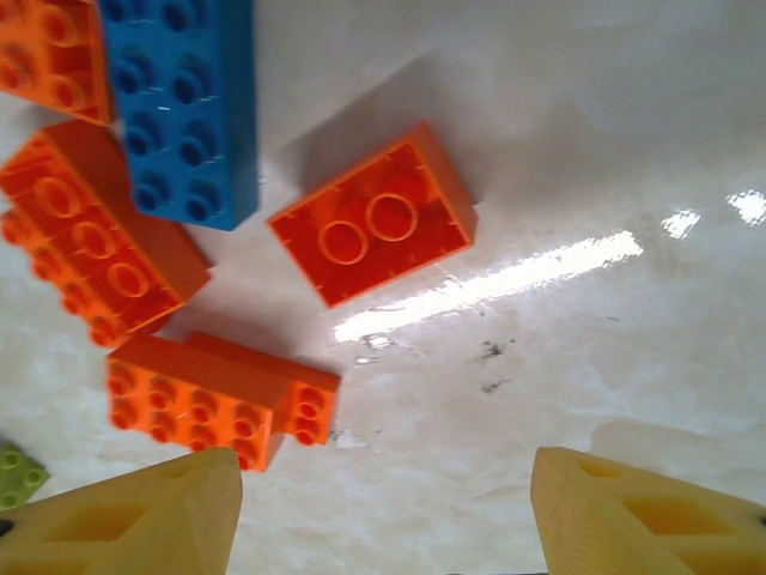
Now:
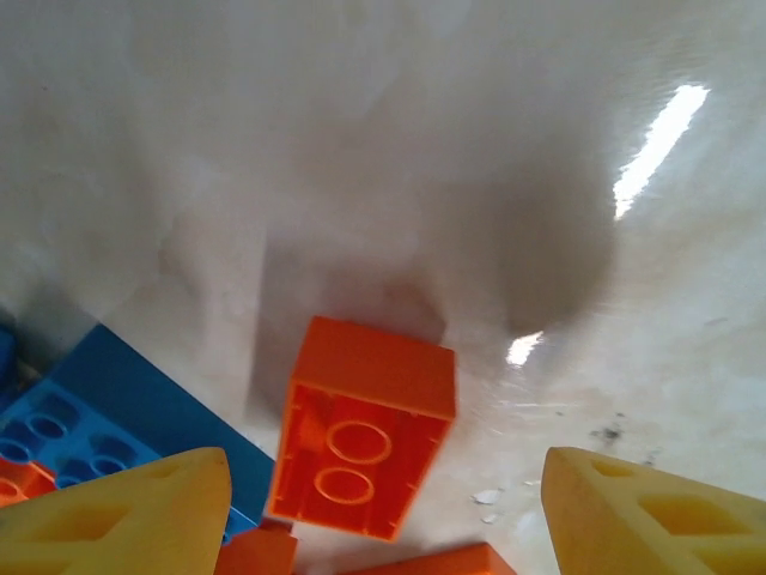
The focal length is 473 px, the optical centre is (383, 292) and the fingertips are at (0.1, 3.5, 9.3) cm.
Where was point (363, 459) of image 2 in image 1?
[378, 232]
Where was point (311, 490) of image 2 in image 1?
[316, 228]
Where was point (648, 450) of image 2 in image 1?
[504, 377]
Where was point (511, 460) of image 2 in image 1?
[423, 325]
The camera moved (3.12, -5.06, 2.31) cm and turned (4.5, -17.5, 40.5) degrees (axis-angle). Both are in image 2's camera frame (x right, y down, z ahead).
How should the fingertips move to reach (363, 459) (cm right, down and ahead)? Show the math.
Match in image 1: (378, 232)
Lens distortion: small
Without the rotation = (378, 232) rotated by (-4.5, 17.5, -40.5) degrees = (487, 233)
Parallax in y = 233 - 459 = -226 px
Pixels from centre = 233 - 292 = -59 px
Depth = (focal length * move down - pixels from centre * move ahead) / parallax = (473 * (-5.06) - (-59) * 2.31) / (-226) = (-2393.38 - (-136.29)) / (-226) = -2257.09 / (-226) = 10.0 cm
Right of the camera = (x - centre x) * depth / focal length = (363 - 383) * 10.0 / 473 = -0.4 cm
Down from the camera = (y - centre y) * depth / focal length = (459 - 292) * 10.0 / 473 = 3.5 cm
Offset = (right, down, depth) - fingertips = (-0.4, 3.5, 10.0) - (0.1, 3.5, 9.3) = (-0.5, 0.0, 0.7) cm
Between the fingers? maybe
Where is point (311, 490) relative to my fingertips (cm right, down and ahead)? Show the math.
Match in image 1: (316, 228)
Lens distortion: small
Without the rotation = (316, 228) rotated by (-4.5, 17.5, -40.5) degrees = (437, 272)
Parallax in y = 272 - 490 = -218 px
Pixels from centre = 272 - 292 = -20 px
Depth = (focal length * move down - pixels from centre * move ahead) / parallax = (473 * (-5.06) - (-20) * 2.31) / (-218) = (-2393.38 - (-46.2)) / (-218) = -2347.18 / (-218) = 10.8 cm
Right of the camera = (x - centre x) * depth / focal length = (311 - 383) * 10.8 / 473 = -1.6 cm
Down from the camera = (y - centre y) * depth / focal length = (490 - 292) * 10.8 / 473 = 4.5 cm
Offset = (right, down, depth) - fingertips = (-1.6, 4.5, 10.8) - (0.1, 3.5, 9.3) = (-1.7, 1.0, 1.5) cm
Between the fingers? maybe
